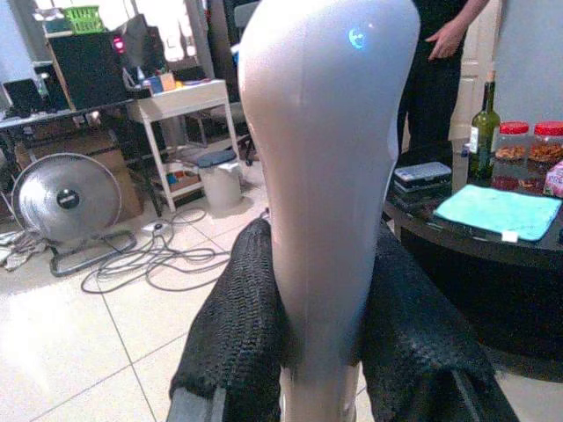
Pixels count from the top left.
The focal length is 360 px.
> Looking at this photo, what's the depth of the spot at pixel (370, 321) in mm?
72 mm
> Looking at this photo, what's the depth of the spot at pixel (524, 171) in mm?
1012 mm
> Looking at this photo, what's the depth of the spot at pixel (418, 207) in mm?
914 mm
